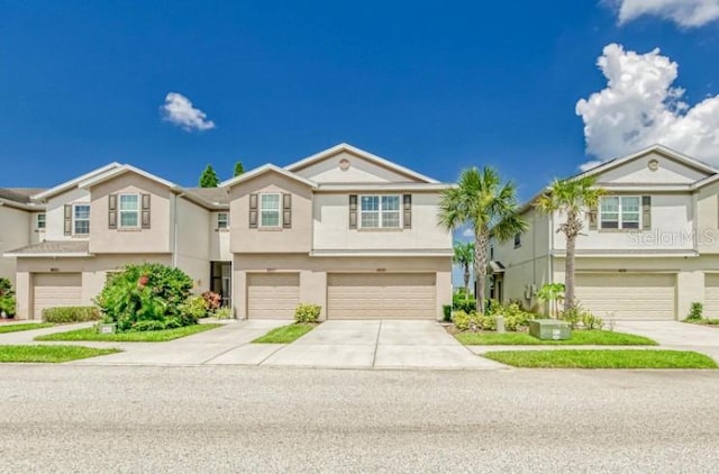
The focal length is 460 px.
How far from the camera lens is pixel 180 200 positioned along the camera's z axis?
67.5 feet

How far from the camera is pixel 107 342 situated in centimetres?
1302

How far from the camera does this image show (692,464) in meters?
4.54

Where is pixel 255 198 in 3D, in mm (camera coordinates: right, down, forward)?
(-4459, -1663, 19906)

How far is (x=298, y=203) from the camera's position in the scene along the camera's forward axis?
1983 cm

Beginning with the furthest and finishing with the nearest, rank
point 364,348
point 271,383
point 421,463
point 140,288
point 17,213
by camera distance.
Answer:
point 17,213, point 140,288, point 364,348, point 271,383, point 421,463

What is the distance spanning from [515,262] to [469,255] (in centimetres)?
1364

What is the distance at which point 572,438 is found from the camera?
17.3 feet

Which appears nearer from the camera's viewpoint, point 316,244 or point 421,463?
point 421,463

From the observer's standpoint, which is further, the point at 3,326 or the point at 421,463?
the point at 3,326

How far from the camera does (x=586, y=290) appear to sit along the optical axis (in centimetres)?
1981

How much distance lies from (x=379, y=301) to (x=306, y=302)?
3158 millimetres

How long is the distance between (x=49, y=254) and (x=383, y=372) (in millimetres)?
18120

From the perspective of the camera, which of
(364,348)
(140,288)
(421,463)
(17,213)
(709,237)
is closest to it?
(421,463)

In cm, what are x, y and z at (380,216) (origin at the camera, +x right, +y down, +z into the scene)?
(90, -90, 2011)

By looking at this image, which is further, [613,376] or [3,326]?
[3,326]

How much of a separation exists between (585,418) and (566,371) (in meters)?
3.28

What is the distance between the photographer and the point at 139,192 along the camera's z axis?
20.0 metres

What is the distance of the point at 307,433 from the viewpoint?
5477 mm

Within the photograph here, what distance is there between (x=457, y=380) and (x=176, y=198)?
16.0 m

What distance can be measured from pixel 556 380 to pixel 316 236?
43.0ft

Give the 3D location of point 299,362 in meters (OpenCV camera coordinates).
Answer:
(-1.31, 2.73, 10.11)

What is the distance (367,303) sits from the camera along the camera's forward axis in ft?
66.2
